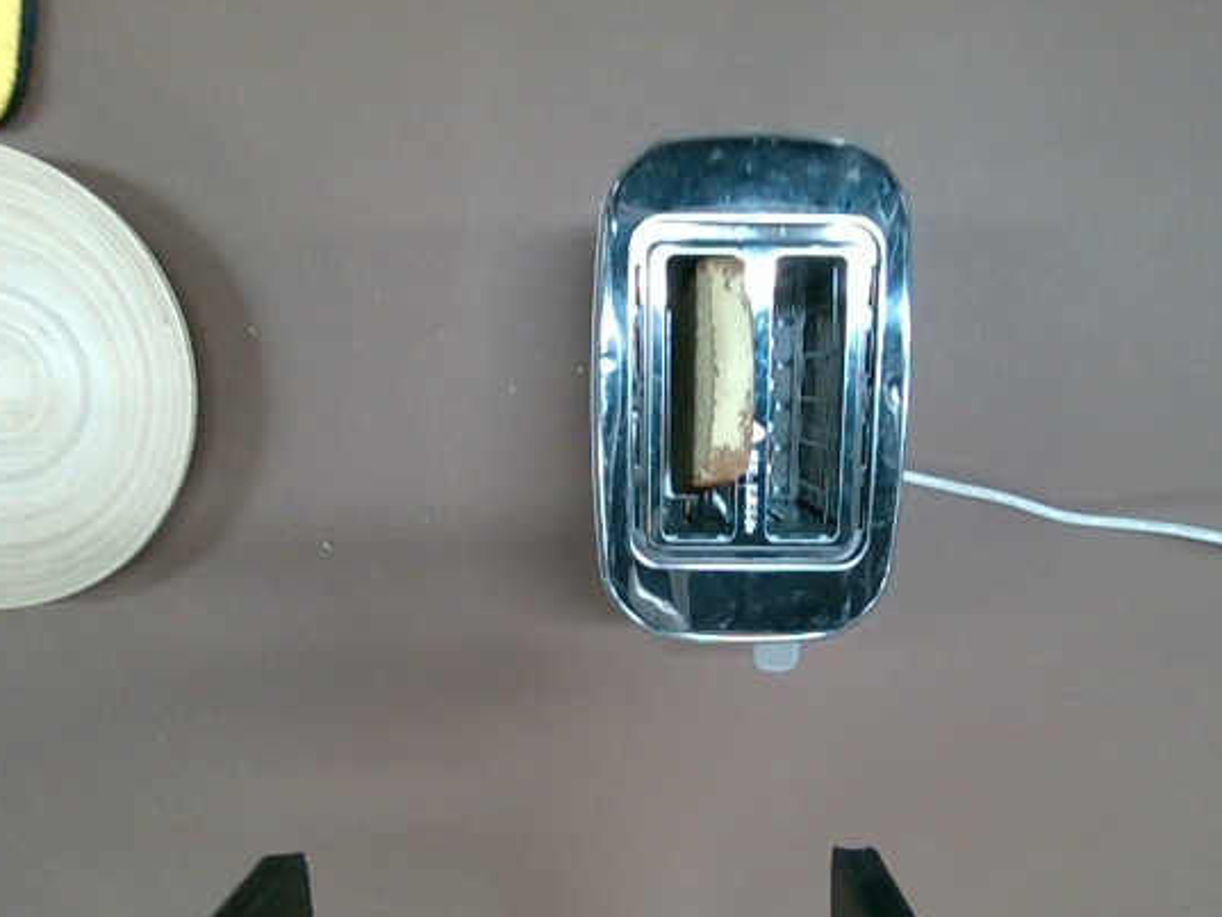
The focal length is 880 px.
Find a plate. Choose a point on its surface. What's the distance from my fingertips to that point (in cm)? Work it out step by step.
Where the fingertips would meet: at (573, 865), depth ≈ 16.4 cm
Plate: at (46, 369), depth ≈ 58.8 cm
Ahead = object depth − fingertip depth = 58.8 − 16.4 = 42.4 cm
Right of the fingertips ≈ -38.3 cm
Down from the fingertips ≈ -17.8 cm
Total distance = √(ahead² + right² + down²) = √(42.4² + (-38.3)² + (-17.8)²) = 59.8 cm
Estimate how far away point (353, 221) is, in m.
0.59
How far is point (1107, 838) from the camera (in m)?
0.66
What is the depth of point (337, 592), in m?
0.63
